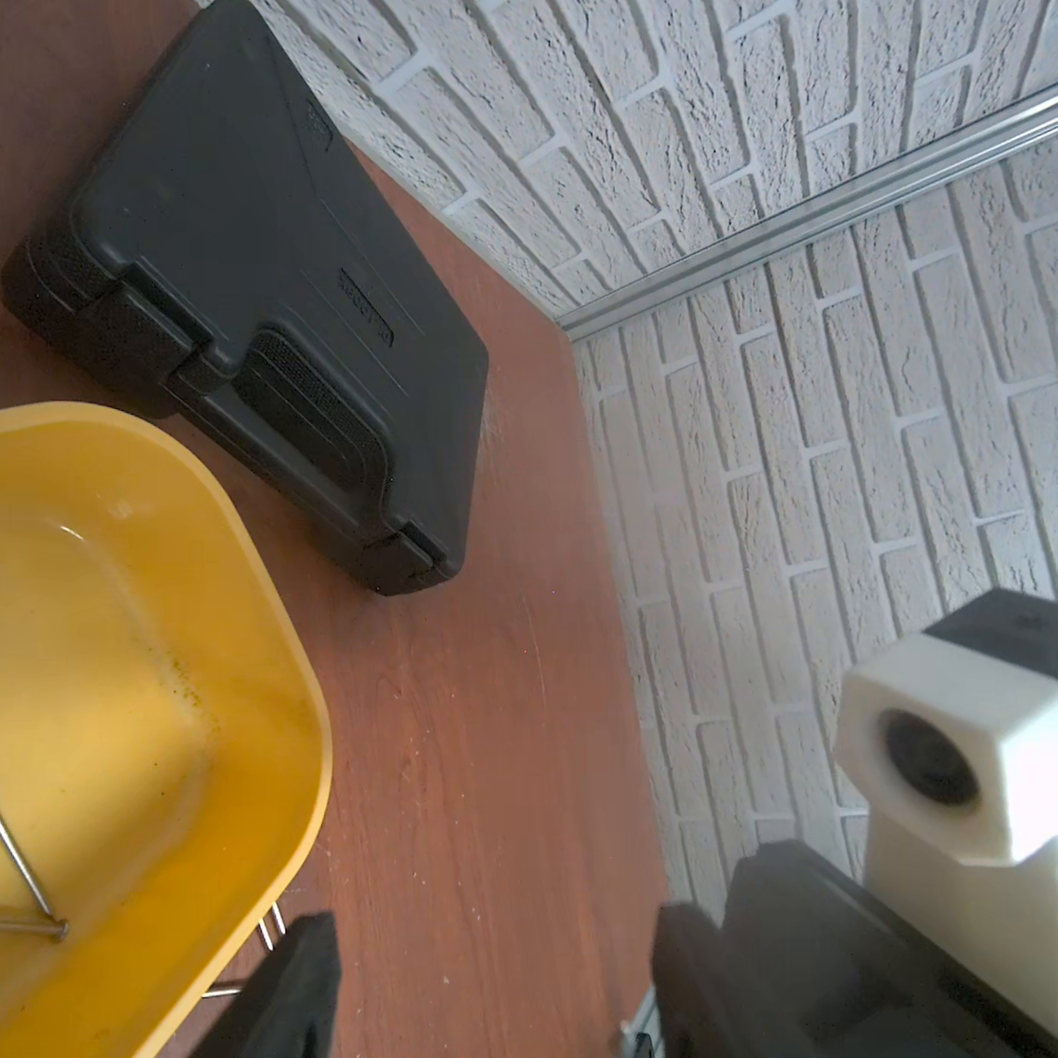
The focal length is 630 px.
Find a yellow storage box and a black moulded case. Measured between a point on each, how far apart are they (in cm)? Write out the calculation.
Yellow storage box: pixel (162, 579), depth ≈ 25.0 cm
Black moulded case: pixel (260, 268), depth ≈ 26.8 cm
Offset across the image ≈ 12.8 cm
Depth offset = 26.8 − 25.0 = 1.8 cm
Straight-line distance = √(offset across the image² + depth offset²) = √(12.8² + 1.8²) = 12.9 cm
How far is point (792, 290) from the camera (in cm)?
72.7
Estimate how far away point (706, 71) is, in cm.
52.4
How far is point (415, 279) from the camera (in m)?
0.376
